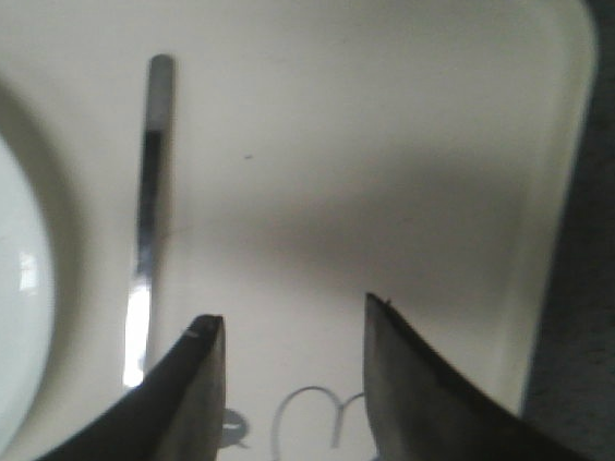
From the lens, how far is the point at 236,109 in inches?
7.77

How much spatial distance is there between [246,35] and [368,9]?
45 mm

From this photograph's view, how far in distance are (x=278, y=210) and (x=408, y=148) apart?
2.11 inches

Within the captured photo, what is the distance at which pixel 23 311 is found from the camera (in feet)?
0.65

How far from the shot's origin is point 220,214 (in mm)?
202

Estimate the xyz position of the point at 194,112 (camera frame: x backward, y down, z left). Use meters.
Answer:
(-0.197, -0.044, 0.042)

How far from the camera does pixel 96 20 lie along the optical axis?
192 mm

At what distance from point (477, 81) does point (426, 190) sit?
0.04 meters

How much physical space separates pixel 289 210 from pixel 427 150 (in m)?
0.06

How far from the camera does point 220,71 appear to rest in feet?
0.64

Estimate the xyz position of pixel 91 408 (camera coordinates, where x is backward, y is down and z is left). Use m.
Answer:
(-0.211, 0.069, 0.084)

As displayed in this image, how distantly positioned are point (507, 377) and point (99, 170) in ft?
0.56

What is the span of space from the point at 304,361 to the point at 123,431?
0.14m

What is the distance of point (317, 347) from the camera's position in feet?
0.69

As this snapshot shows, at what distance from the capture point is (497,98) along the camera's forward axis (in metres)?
0.20

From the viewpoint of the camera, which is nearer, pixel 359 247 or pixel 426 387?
pixel 426 387

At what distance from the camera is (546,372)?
0.698 feet

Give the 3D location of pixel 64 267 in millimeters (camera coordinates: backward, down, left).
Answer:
(-204, 14, 93)

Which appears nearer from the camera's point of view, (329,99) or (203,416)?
(203,416)

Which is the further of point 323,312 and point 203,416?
point 323,312

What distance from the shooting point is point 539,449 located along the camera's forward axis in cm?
6.8
